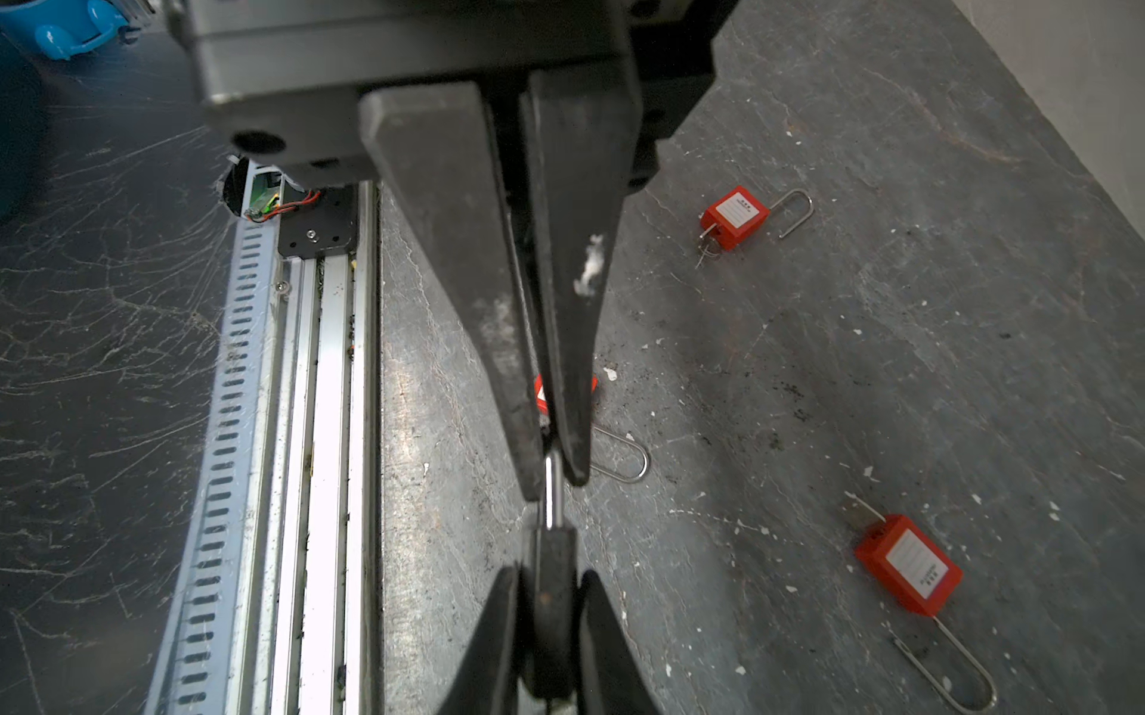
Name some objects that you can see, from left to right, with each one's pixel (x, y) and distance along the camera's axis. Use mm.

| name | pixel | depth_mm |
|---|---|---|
| metal linear rail | [273, 611] | 281 |
| red padlock | [727, 222] | 362 |
| red padlock | [921, 577] | 264 |

